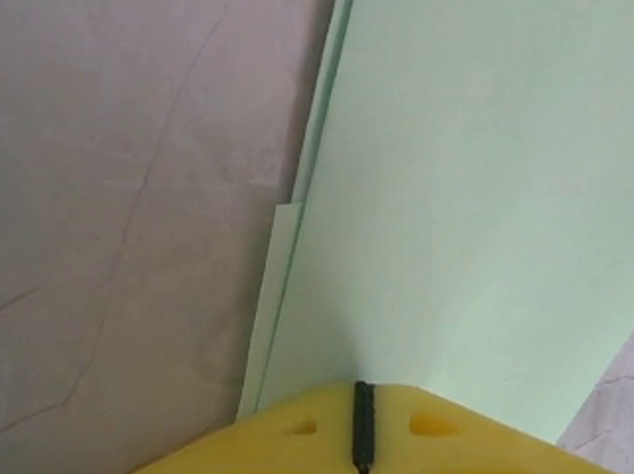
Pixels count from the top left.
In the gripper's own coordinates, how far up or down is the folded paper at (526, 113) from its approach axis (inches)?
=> For the arm to point straight at the folded paper at (526, 113), its up/down shift in gripper coordinates is 1.2 in up.
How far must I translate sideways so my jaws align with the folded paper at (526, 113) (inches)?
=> The left-right offset of the folded paper at (526, 113) with respect to the end effector is 0.9 in right.
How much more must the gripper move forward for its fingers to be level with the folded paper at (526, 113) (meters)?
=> The fingertips would draw even with the folded paper at (526, 113) after a forward move of 0.025 m.
